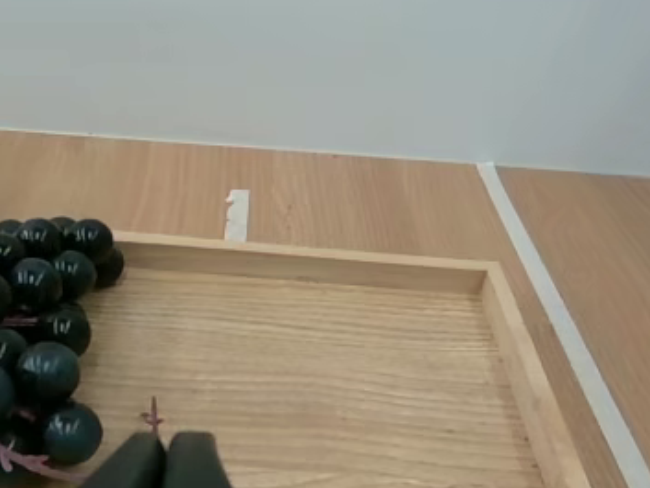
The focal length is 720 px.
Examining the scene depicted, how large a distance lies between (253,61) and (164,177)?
0.304ft

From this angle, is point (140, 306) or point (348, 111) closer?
point (140, 306)

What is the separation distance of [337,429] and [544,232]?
8.50 inches

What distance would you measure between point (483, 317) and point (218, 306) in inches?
4.92

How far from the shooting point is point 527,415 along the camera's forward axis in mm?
288

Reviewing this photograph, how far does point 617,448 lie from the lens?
0.977 feet

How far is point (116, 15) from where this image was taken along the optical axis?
43.1 centimetres

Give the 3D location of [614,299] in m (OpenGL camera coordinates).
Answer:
(0.149, -0.029, -0.386)

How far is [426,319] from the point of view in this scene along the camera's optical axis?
338 mm

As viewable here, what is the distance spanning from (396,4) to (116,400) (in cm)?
29.2

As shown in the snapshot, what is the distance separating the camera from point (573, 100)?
0.480 meters

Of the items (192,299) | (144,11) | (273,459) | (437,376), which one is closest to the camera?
(273,459)

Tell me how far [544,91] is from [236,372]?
0.967ft

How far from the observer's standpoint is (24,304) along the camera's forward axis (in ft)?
0.851

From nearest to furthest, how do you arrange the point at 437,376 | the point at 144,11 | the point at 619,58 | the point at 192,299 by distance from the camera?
the point at 437,376 → the point at 192,299 → the point at 144,11 → the point at 619,58

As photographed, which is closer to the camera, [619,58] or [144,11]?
[144,11]

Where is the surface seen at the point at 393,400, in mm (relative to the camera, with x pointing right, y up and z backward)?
(27, -64, -292)

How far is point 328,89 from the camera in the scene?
1.530ft

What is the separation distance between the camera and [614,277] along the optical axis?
1.322 feet

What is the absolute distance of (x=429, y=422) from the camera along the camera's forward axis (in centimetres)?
28.4

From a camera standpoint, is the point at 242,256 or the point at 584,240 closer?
the point at 242,256

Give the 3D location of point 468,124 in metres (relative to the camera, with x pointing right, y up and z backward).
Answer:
(0.093, 0.079, -0.485)

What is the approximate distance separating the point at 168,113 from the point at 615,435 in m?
0.323
